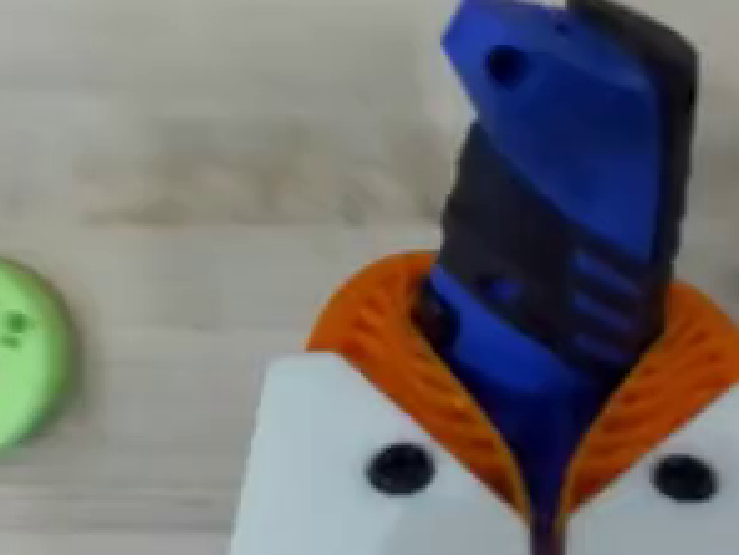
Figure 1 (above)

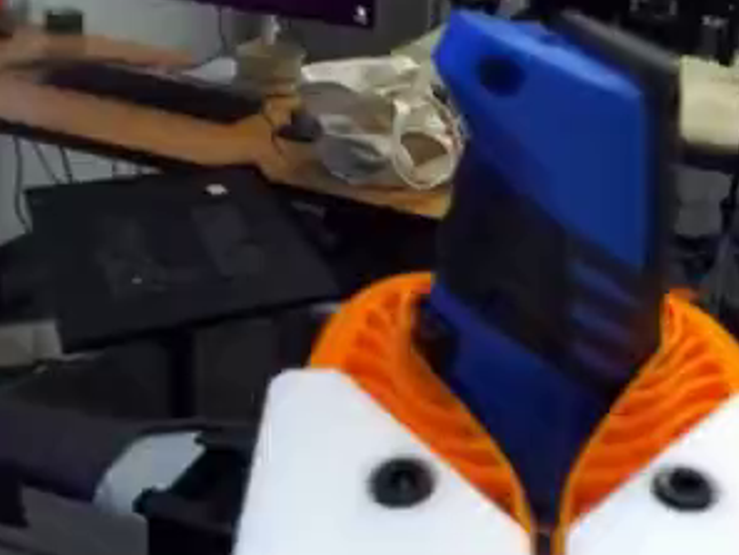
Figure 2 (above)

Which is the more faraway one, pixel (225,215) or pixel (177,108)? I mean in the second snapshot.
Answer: Pixel (177,108).
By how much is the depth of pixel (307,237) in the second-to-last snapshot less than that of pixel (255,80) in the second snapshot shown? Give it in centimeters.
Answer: 155.4 cm.
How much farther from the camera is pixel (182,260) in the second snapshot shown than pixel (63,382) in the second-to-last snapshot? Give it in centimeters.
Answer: 59.2 cm.
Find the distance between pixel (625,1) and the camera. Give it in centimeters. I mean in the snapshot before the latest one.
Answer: 38.2 cm.
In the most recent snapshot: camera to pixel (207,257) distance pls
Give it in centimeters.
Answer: 104.0 cm.
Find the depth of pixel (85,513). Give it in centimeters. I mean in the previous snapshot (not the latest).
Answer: 44.7 cm.
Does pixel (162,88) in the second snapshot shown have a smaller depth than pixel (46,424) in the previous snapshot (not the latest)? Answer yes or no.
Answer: No.
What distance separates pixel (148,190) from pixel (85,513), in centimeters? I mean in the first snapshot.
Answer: 15.0 cm.
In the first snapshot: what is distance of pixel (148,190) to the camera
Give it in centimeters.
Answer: 43.4 cm.
